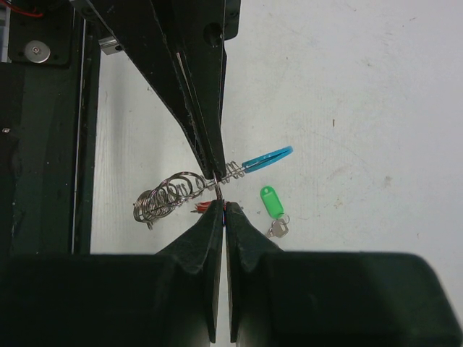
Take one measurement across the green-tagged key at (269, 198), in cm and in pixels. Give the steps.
Real span ≈ 4.9 cm
Edge pixels: (264, 186), (279, 217)
Apparent span = √((279 - 264)² + (217 - 186)²) = 34 px
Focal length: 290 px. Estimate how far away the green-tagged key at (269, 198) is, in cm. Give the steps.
Depth = focal length · real span / apparent span = 290 · 4.9 / 34 = 41.8 cm
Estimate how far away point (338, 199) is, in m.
0.435
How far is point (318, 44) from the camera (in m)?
0.454
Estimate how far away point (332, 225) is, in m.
0.429
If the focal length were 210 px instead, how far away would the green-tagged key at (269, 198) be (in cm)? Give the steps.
Depth = focal length · real span / apparent span = 210 · 4.9 / 34 = 30.3 cm
